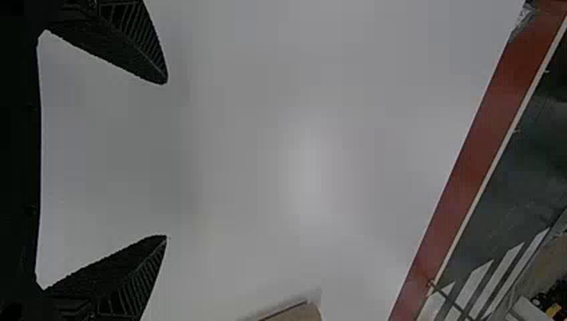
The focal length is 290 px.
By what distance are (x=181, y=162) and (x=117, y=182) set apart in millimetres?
53

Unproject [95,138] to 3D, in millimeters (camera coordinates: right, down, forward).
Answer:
(-142, -16, 217)

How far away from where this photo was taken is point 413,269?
2909 millimetres

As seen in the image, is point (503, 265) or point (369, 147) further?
point (503, 265)

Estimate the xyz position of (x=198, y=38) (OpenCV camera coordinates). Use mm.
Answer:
(-65, -93, 220)

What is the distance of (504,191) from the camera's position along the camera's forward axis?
3.149 meters

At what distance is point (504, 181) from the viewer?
9.874 feet

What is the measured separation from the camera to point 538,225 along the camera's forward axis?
14.749 feet

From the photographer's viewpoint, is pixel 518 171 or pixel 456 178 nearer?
pixel 456 178

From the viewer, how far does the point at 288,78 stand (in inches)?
10.78

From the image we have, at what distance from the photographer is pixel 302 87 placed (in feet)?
0.939

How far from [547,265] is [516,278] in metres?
1.599

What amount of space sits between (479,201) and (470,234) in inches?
19.83

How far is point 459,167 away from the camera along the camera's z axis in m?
2.413

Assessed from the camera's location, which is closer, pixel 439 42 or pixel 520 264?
pixel 439 42

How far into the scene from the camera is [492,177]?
2.811 m

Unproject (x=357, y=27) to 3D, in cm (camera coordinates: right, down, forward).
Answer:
(7.4, -13.1, 28.6)

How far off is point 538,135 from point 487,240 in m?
1.405

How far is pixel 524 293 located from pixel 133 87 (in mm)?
8803

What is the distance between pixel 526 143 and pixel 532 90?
0.682 m

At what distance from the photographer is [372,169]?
1.318 feet

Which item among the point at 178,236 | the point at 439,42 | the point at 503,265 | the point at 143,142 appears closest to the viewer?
the point at 143,142

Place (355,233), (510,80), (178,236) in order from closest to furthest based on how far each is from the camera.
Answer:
(178,236), (355,233), (510,80)
